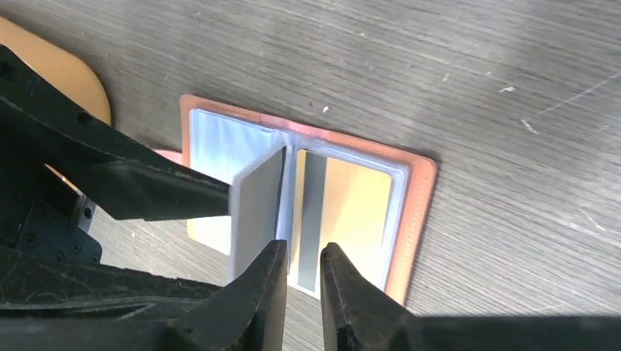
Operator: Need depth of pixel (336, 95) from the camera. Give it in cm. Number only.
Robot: 22.0
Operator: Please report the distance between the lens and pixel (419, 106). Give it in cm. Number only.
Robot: 20.1
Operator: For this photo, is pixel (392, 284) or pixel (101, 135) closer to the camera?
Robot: pixel (101, 135)
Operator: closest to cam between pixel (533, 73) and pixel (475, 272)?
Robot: pixel (533, 73)
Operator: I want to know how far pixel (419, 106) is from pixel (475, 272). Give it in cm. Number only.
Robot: 8.7
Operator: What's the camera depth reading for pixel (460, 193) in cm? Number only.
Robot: 20.4
